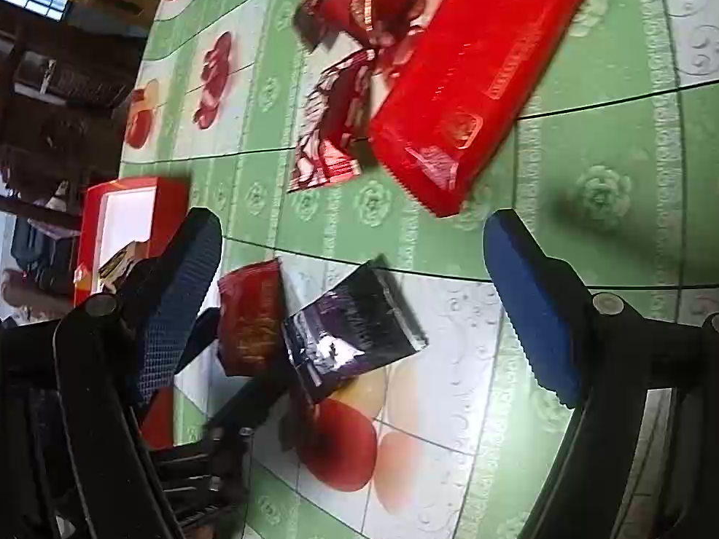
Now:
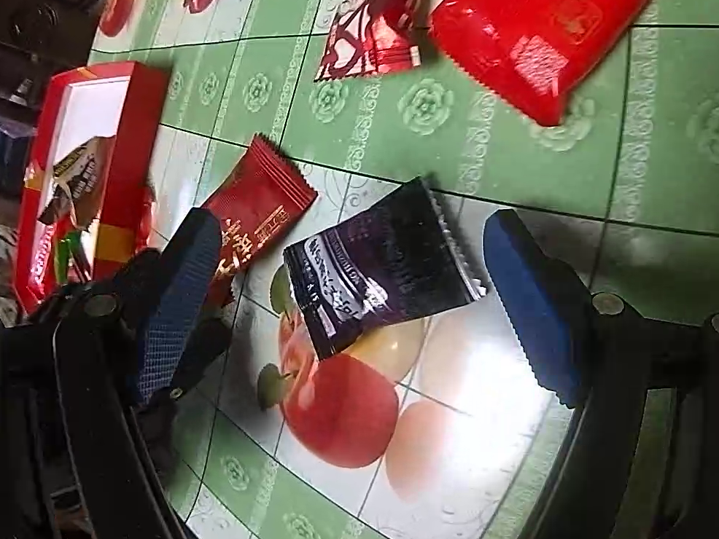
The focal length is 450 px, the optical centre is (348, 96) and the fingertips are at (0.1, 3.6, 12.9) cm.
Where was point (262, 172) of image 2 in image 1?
[264, 265]
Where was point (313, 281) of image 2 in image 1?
[303, 346]
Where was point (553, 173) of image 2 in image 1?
[465, 249]
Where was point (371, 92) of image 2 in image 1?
[335, 194]
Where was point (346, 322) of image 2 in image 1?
[327, 374]
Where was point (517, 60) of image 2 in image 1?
[422, 165]
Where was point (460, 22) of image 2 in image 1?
[385, 135]
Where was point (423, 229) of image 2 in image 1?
[374, 300]
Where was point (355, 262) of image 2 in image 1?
[327, 329]
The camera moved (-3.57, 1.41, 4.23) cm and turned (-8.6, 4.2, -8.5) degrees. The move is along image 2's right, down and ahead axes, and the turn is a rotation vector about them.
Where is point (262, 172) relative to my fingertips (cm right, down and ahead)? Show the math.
In image 1: (264, 265)
Lens distortion: too large to triangulate
Estimated depth ≈ 19.3 cm
Right of the camera ≈ -3.8 cm
Down from the camera ≈ 3.4 cm
From the fingertips = (right, down, depth) - fingertips = (-3.8, 3.4, 19.3) - (0.1, 3.6, 12.9) = (-3.9, -0.2, 6.4) cm
Is that point where the fingertips would close? no
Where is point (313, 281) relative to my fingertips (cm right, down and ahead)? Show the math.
In image 1: (303, 346)
Lens distortion: too large to triangulate
Estimated depth ≈ 14.7 cm
Right of the camera ≈ -1.2 cm
Down from the camera ≈ 6.5 cm
From the fingertips = (right, down, depth) - fingertips = (-1.2, 6.5, 14.7) - (0.1, 3.6, 12.9) = (-1.3, 2.9, 1.8) cm
Is that point where the fingertips would close? no
